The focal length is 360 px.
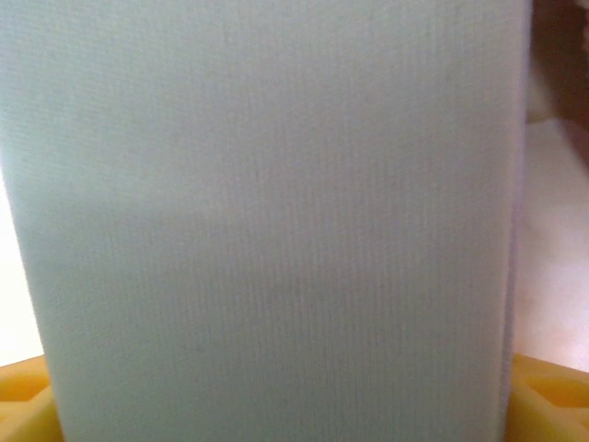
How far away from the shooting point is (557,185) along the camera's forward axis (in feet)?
0.266

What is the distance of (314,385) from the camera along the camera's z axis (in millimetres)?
58

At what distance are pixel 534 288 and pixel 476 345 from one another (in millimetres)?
43

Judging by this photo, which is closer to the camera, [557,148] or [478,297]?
[478,297]

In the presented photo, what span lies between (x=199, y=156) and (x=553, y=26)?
3.10 inches

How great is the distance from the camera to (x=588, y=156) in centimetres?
7.9

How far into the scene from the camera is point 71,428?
0.061 meters

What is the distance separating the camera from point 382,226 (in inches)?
2.06

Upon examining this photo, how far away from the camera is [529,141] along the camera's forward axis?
0.262ft

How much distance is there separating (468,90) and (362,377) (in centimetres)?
4.5

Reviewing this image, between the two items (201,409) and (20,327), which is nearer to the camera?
(201,409)

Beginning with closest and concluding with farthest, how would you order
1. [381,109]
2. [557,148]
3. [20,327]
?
[381,109] < [557,148] < [20,327]

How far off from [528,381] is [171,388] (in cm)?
6.6

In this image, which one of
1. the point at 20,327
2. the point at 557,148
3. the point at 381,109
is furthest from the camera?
the point at 20,327

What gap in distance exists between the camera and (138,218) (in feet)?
0.173

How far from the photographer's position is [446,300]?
0.055 metres

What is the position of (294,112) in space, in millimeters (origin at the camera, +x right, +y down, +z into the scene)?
(1, -15, 49)

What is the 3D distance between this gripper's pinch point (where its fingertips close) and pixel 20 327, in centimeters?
8.2

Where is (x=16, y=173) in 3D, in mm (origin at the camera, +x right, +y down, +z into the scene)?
(-39, -7, 51)

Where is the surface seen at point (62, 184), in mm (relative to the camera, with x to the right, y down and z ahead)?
(-33, -6, 52)

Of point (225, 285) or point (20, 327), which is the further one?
point (20, 327)

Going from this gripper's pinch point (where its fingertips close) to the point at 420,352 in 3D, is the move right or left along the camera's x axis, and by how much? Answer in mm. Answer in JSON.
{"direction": "right", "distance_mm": 20}

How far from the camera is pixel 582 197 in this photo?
81mm

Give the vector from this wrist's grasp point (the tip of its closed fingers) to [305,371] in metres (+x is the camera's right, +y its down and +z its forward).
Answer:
(0.002, -0.011, -0.036)

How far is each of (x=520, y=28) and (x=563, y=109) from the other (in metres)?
0.044
